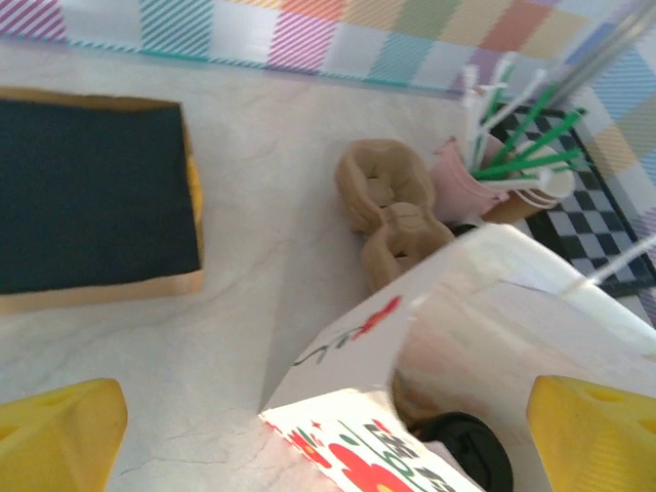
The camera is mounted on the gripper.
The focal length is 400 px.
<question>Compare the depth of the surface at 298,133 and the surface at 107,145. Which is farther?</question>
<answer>surface at 298,133</answer>
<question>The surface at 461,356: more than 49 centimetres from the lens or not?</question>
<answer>no</answer>
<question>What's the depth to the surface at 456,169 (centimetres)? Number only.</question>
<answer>47.8</answer>
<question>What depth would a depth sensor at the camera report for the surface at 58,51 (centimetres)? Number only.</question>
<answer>50.0</answer>
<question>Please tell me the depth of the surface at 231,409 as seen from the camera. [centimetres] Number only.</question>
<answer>37.7</answer>
